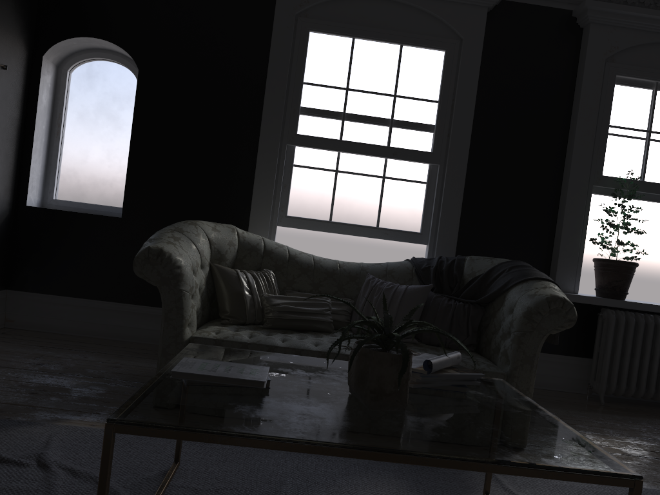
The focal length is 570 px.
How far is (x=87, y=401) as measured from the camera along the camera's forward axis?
3326mm

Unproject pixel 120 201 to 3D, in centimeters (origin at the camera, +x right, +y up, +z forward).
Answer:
(-198, 54, 539)

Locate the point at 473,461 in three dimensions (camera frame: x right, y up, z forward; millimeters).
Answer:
(385, -544, 1532)

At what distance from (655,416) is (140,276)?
4253mm

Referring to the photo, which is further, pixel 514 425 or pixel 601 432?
pixel 601 432

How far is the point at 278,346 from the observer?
139 inches

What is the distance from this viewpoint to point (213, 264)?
410cm

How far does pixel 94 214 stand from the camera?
5047mm

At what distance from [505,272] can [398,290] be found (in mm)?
777

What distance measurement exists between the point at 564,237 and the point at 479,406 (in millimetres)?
3485

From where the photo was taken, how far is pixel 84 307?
199 inches

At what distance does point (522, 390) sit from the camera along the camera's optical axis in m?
3.57

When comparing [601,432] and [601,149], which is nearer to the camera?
[601,432]

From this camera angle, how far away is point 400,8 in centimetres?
502

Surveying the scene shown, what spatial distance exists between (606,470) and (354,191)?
12.4 ft

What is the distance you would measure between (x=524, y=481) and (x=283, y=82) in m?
3.63

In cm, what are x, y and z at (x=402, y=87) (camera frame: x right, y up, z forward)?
(64, 151, 506)

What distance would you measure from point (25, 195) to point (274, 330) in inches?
109

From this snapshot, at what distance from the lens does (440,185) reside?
508cm

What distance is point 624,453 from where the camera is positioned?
3.62 metres

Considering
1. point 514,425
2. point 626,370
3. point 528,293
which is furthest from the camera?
point 626,370

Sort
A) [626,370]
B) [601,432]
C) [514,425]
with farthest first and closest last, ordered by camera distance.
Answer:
[626,370]
[601,432]
[514,425]
